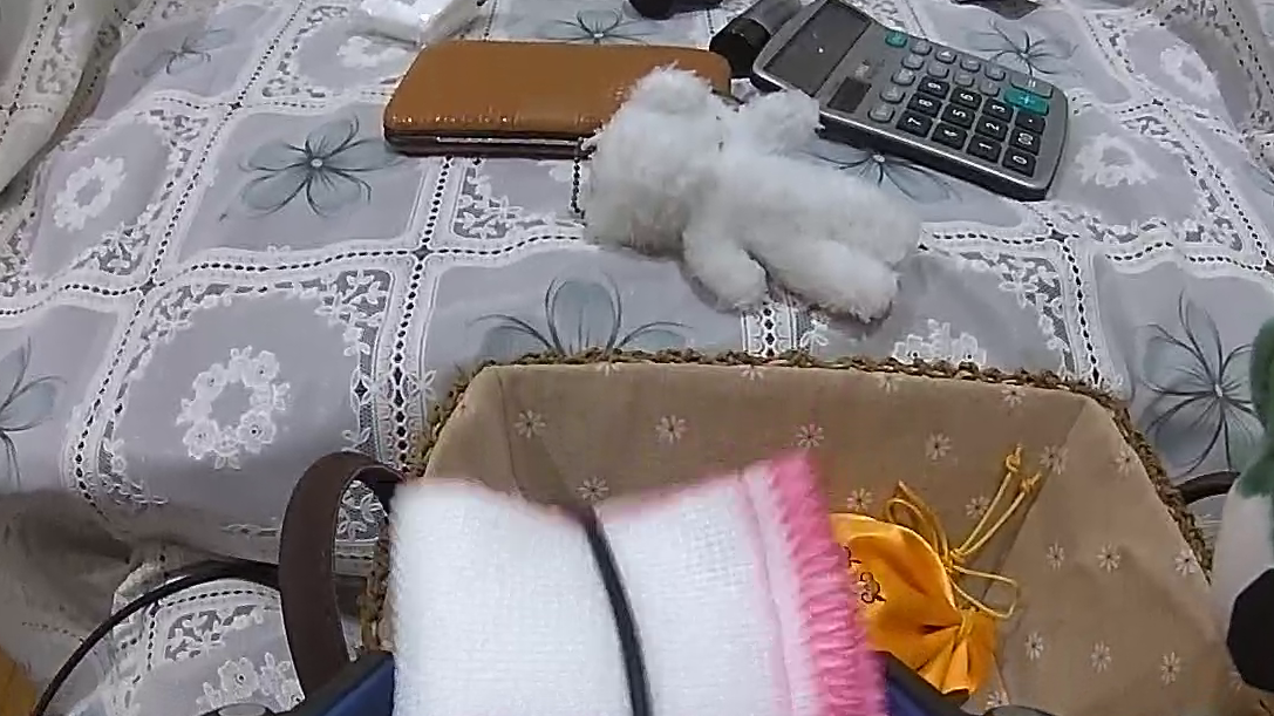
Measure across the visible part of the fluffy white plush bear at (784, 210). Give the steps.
True span ≈ 10.8 cm
Opposite edges: (610, 122), (895, 266)
Span in the image = √((895 - 610)² + (266 - 122)²) = 319 px
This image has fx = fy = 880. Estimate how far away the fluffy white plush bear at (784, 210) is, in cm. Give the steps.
Depth = focal length × true span / span in the image = 880 × 10.8 / 319 = 29.8 cm
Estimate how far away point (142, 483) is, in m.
0.277
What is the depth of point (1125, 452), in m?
0.263
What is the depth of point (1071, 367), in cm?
28.8
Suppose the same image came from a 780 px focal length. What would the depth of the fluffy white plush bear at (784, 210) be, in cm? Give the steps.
Depth = focal length × true span / span in the image = 780 × 10.8 / 319 = 26.4 cm
